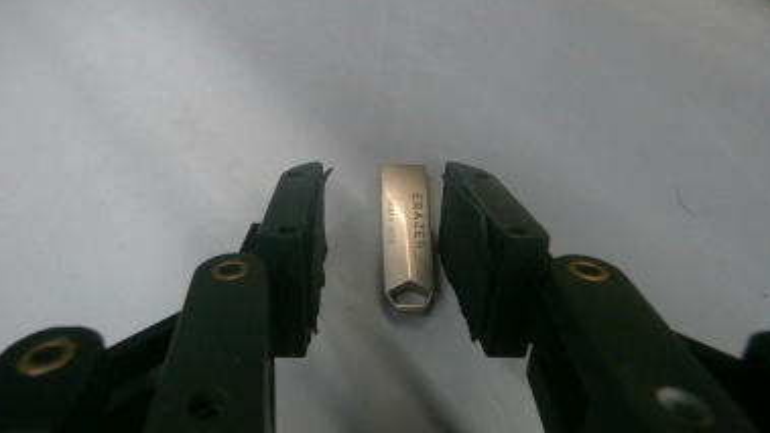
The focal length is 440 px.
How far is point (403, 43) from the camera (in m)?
0.143
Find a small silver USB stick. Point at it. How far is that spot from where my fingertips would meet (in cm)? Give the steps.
Where the fingertips would meet: at (383, 214), depth ≈ 11.2 cm
Small silver USB stick: at (407, 240), depth ≈ 10.3 cm
Ahead = object depth - fingertip depth = 10.3 - 11.2 = -0.9 cm
Right of the fingertips ≈ 0.5 cm
Down from the fingertips ≈ 0.6 cm
Distance = √(ahead² + right² + down²) = √((-0.9)² + 0.5² + 0.6²) = 1.2 cm
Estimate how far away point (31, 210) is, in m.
0.115
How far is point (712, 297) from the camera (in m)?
0.102
